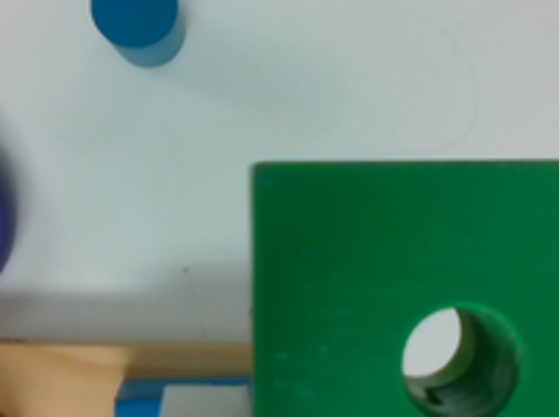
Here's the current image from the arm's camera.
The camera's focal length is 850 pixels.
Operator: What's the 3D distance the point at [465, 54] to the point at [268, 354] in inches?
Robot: Somewhere around 10.3in.
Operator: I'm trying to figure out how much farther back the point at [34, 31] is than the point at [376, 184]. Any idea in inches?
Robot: Roughly 8.9in farther from the camera.
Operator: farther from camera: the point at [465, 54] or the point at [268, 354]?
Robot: The point at [465, 54] is more distant.
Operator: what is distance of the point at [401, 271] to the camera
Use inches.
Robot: The depth is 4.2in.
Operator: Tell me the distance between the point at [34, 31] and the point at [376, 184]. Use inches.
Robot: approx 10.2in
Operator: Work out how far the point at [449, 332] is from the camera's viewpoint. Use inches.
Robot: Maybe 13.9in.
